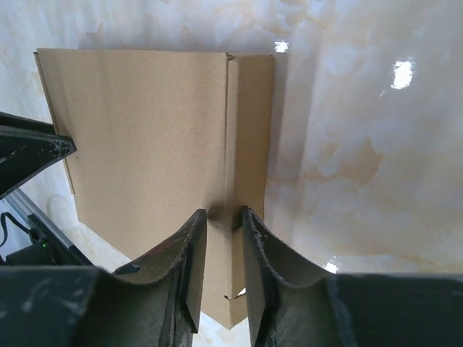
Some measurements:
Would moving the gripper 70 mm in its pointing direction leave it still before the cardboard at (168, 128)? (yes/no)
No
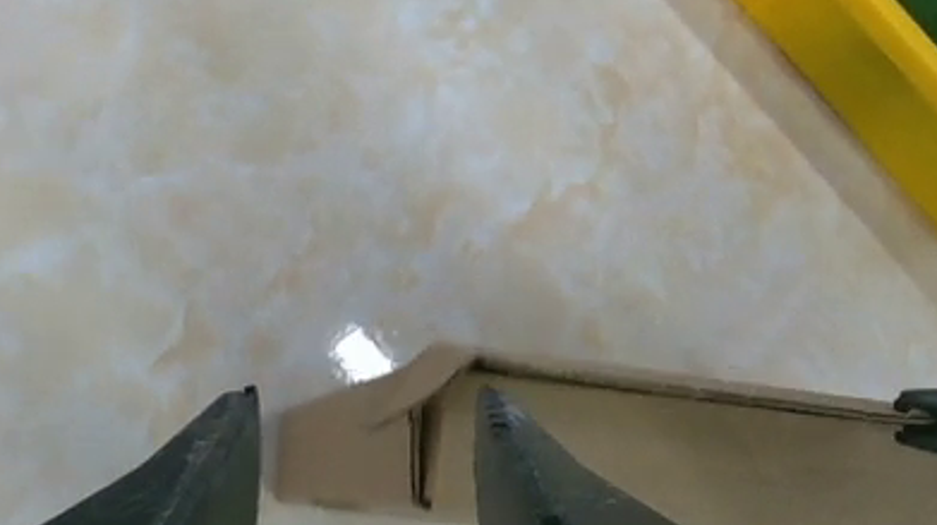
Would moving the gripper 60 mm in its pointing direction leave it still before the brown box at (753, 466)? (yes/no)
No
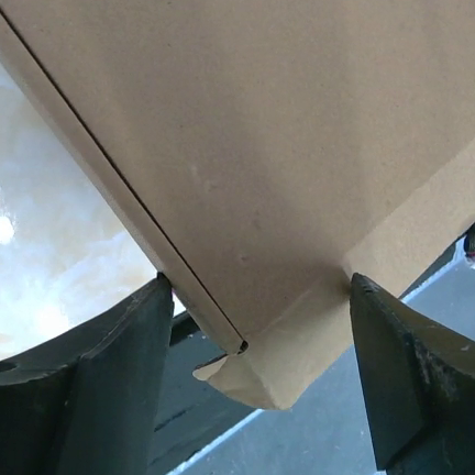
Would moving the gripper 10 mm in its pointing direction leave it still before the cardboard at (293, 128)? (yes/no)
Yes
